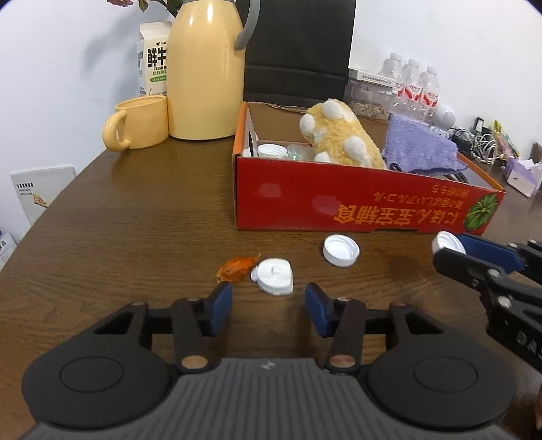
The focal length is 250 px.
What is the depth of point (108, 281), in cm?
16.8
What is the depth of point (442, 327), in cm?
6.7
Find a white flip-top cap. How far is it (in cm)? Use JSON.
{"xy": [273, 276], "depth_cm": 17.6}
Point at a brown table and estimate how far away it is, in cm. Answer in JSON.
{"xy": [136, 220], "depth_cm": 22.9}
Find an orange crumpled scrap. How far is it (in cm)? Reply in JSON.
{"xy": [235, 269], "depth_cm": 17.8}
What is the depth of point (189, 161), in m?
0.34
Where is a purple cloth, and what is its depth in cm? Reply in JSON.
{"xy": [417, 149], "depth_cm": 25.2}
